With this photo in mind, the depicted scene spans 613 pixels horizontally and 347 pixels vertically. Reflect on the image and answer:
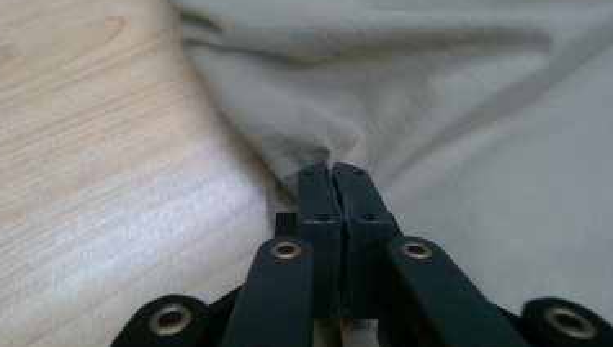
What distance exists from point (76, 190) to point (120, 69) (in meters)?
0.050

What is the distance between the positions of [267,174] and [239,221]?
0.068 ft

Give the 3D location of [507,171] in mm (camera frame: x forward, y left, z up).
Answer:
(117, -65, 1)

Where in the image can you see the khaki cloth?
(478, 100)

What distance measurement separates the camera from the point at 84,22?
140 mm

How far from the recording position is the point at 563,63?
0.148 meters

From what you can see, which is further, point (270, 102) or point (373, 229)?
point (270, 102)

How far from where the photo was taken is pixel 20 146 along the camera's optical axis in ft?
0.377

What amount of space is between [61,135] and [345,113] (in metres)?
0.098

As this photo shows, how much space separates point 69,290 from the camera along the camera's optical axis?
9.9 centimetres

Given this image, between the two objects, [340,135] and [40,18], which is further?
[40,18]

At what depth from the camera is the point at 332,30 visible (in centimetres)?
12.0

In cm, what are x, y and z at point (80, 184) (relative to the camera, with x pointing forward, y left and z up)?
(11.2, 7.3, -0.3)

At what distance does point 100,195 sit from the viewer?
11.1 centimetres

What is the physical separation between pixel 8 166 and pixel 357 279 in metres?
0.116

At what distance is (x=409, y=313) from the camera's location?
6.3 centimetres

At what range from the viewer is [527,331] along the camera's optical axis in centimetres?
5.9

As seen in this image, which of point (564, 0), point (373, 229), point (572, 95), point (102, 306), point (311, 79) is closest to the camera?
point (373, 229)
